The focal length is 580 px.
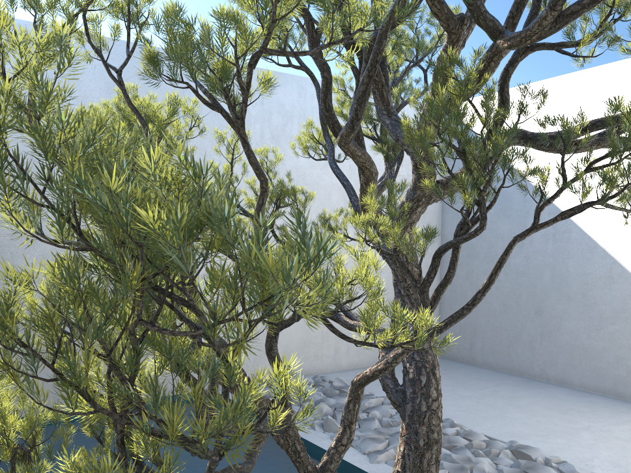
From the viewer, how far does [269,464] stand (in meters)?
3.31

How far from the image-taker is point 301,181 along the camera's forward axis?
531 cm

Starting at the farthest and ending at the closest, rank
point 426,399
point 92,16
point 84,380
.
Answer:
1. point 426,399
2. point 92,16
3. point 84,380

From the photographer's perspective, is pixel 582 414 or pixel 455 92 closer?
pixel 455 92

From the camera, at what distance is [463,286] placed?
19.8 ft

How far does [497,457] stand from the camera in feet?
10.8

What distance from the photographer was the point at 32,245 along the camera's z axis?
13.3ft

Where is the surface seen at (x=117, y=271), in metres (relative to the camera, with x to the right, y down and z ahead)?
(-0.24, 0.04, 0.69)

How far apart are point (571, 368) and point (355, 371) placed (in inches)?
76.7

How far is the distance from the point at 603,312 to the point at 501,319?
3.40 feet

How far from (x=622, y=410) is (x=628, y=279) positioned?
1043mm

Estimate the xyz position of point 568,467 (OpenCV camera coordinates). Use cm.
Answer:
(139, 127, 308)

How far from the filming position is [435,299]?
5.42 feet

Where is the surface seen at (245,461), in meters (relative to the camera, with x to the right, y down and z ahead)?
(-0.14, 0.45, 1.12)

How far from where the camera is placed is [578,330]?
195 inches

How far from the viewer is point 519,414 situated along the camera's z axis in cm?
420

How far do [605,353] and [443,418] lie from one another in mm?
1683

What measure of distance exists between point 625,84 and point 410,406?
387cm

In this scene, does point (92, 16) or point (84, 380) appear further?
point (92, 16)

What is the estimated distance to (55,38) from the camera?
733 millimetres

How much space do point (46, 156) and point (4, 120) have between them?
2.7 inches

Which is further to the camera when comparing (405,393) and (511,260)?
(511,260)

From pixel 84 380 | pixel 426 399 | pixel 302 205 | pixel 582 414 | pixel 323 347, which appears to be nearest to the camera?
pixel 84 380
